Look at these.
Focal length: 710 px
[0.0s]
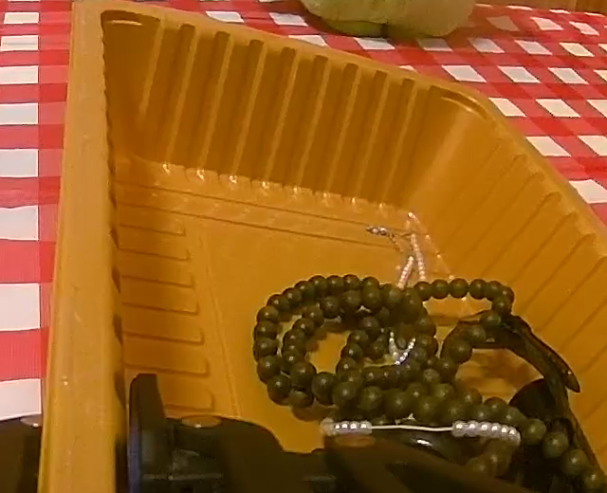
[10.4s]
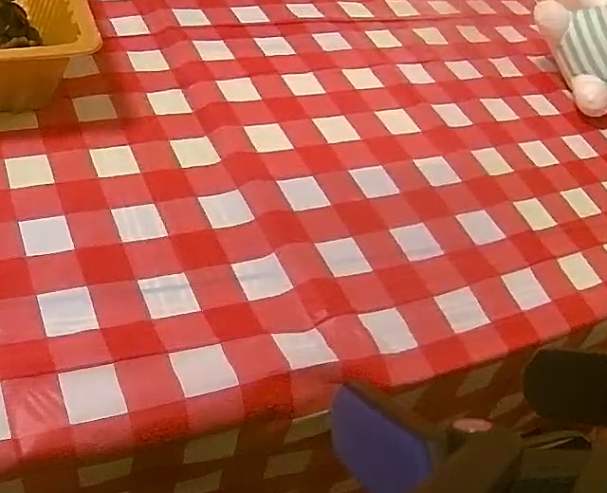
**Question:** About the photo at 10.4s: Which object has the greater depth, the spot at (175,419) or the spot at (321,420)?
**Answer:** The spot at (321,420)

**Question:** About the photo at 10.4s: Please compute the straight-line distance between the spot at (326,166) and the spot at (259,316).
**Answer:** 5.4 inches

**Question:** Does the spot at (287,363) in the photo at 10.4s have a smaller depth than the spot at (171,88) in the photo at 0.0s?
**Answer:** No

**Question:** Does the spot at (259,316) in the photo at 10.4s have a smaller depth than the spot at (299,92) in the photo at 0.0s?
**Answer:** No

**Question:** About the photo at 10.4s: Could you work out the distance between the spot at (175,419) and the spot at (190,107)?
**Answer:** 9.6 inches

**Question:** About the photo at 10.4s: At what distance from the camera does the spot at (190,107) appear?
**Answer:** 19.0 inches

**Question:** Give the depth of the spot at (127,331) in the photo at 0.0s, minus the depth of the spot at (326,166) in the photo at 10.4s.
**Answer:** -9.7 inches

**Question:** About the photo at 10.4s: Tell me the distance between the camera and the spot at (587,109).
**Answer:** 22.9 inches

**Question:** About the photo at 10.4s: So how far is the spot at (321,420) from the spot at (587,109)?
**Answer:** 15.1 inches

